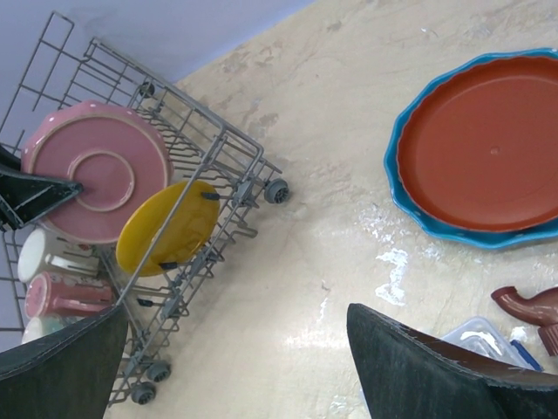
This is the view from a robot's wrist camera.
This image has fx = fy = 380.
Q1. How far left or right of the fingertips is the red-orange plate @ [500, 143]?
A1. right 25.7 centimetres

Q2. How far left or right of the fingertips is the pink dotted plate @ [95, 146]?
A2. left 17.2 centimetres

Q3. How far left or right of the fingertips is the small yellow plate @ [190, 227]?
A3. left 5.4 centimetres

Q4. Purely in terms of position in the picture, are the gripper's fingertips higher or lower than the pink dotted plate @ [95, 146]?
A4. lower

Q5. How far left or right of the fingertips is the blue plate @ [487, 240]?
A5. right 22.6 centimetres

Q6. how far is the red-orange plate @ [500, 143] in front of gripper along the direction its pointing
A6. 22.5 centimetres

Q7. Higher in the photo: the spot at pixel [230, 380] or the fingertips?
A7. the fingertips

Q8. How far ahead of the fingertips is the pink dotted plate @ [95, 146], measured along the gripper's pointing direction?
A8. 32.2 centimetres

